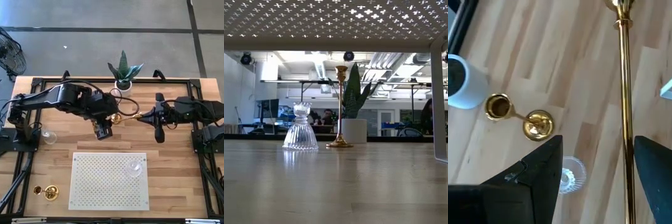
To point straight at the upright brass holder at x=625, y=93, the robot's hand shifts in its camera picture up.
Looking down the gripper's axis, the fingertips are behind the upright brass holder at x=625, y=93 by 14 millimetres.
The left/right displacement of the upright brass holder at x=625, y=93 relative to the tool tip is 15 millimetres to the right.
